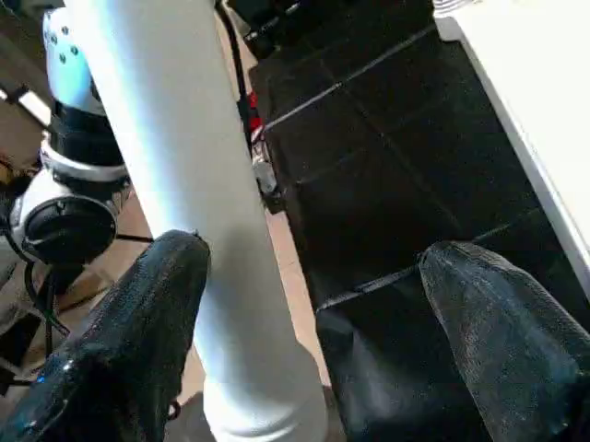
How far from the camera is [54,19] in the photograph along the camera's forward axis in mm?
304

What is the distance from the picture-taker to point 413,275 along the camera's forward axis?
0.262 meters

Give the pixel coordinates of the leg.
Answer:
[185,212]

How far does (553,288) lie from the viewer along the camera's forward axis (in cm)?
21.1
